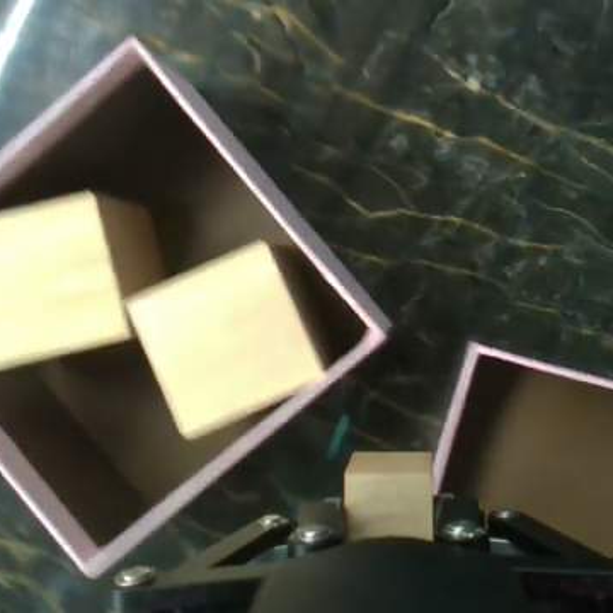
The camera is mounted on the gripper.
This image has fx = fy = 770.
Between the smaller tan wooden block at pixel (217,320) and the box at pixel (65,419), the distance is 4.2 in.
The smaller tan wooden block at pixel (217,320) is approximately 2.4 in in width.
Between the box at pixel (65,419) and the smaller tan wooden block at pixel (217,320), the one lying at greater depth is the box.
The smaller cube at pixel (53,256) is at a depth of 11.8 in.
